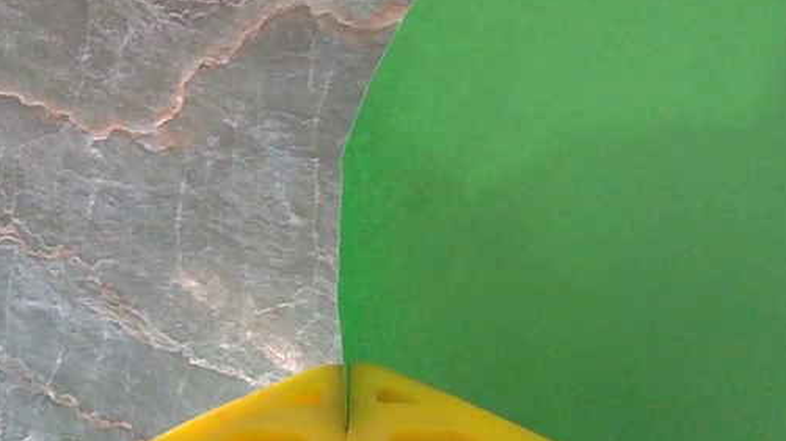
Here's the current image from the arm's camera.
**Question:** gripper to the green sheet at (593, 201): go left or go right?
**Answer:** Right.

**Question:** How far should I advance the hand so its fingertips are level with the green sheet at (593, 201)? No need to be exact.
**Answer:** 0.03 meters.

